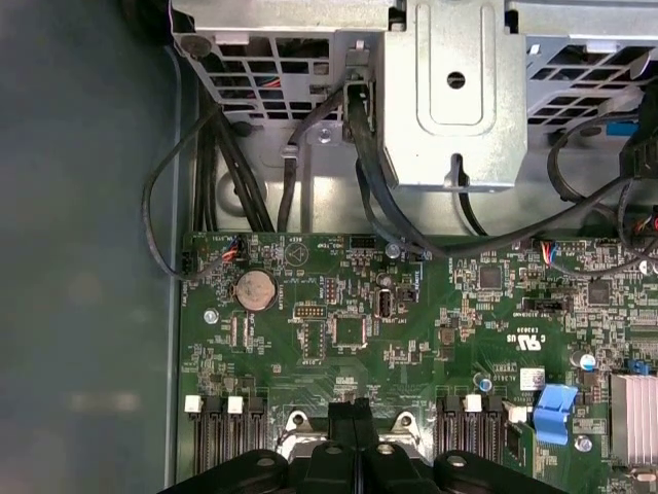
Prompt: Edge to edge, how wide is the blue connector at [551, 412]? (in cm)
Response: Approximately 1.7 centimetres

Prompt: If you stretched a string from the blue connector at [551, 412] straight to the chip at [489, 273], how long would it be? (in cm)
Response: Approximately 7.7 centimetres

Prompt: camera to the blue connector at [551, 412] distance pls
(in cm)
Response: Approximately 20.7 centimetres

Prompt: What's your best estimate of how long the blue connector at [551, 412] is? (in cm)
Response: Approximately 3.0 centimetres

